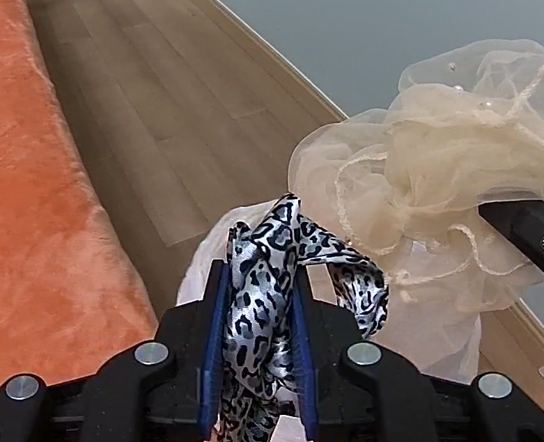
<question>Please tell me the depth of the point at column 423, row 110 as seen from the camera. Roughly is fine.</question>
<answer>roughly 5 inches</answer>
<question>Along the optical axis, what's the offset from the point at column 138, row 330 to the point at column 266, row 85? Roughly is fine.</question>
<answer>roughly 39 inches</answer>
<question>The point at column 367, row 386 and the point at column 190, row 166: which is further from the camera?</question>
<answer>the point at column 190, row 166</answer>
<question>I need to know: is the point at column 21, row 232 nearer the camera than the point at column 218, row 109 is? Return a boolean.</question>
<answer>true</answer>
<question>Tell me the distance between the point at column 218, row 109 and the point at column 423, row 110. Roughly is fine.</question>
<answer>roughly 45 inches</answer>
<question>In three-dimensional space, how far apart are the point at column 266, row 85 and the point at column 138, row 330? Roughly is fine.</question>
<answer>roughly 44 inches</answer>
